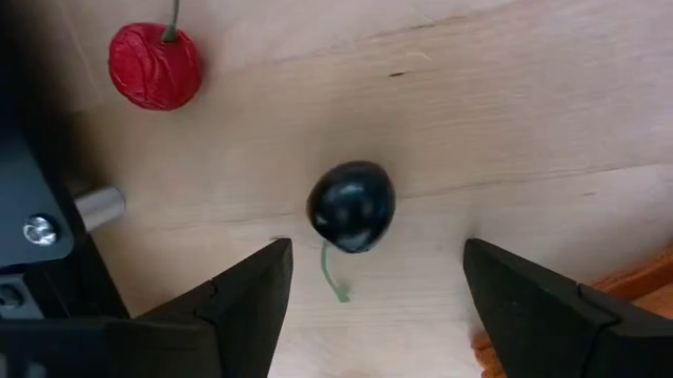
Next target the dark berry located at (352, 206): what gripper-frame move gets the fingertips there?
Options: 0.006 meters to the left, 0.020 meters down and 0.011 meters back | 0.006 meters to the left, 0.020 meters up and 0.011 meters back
0.006 meters to the left, 0.020 meters up and 0.011 meters back
